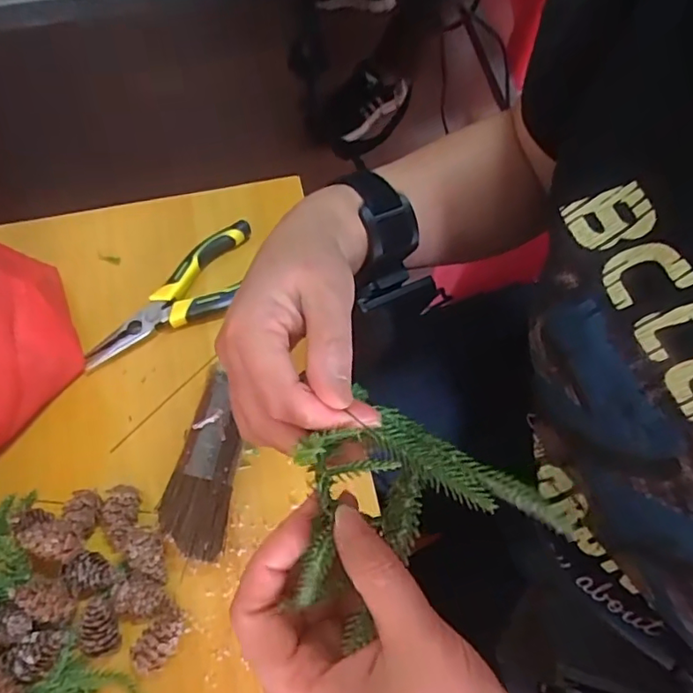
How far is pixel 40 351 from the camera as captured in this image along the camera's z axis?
364 mm

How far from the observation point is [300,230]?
275 mm

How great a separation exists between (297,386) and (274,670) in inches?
3.94

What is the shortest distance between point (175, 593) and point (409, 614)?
0.20 meters

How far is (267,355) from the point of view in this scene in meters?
0.23

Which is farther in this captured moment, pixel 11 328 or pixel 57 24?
pixel 57 24

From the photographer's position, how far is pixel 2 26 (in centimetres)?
51.6

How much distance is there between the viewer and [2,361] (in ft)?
1.11

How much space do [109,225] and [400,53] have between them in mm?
911

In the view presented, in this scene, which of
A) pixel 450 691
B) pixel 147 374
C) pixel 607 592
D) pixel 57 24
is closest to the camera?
pixel 450 691

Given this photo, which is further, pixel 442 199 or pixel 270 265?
pixel 442 199

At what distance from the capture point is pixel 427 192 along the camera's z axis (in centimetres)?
32.5

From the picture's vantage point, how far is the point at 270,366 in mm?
226

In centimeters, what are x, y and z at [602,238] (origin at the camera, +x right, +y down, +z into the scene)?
(10.4, -4.4, 23.4)

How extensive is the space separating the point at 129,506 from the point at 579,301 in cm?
27.9

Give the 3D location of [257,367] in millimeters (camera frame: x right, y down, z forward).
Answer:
(-36, 8, 226)

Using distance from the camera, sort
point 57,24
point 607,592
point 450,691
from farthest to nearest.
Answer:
point 57,24
point 607,592
point 450,691

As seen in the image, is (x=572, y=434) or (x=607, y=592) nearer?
(x=572, y=434)

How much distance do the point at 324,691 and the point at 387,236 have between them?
21.9cm

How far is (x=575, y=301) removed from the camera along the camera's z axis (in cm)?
24.1

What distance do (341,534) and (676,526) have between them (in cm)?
12.2

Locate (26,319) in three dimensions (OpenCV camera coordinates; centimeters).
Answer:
(-21.1, -1.8, 35.7)

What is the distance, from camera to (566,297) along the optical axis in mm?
245
